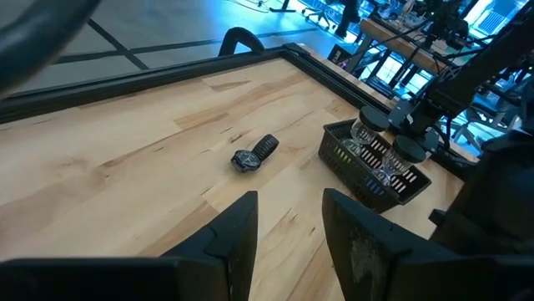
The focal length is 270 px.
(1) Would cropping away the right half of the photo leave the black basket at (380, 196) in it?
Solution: no
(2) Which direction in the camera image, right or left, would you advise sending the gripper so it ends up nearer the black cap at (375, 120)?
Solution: right
